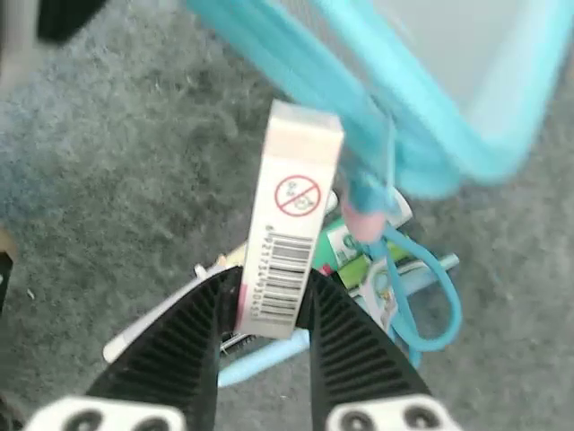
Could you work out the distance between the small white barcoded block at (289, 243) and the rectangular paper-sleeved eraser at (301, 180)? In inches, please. 0.7 inches
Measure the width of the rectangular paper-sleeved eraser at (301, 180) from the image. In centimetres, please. 1.8 centimetres
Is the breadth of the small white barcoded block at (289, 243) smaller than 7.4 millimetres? no
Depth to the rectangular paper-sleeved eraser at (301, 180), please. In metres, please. 0.098 metres
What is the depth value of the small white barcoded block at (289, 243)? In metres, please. 0.108 metres
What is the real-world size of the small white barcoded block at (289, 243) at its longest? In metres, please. 0.067 metres
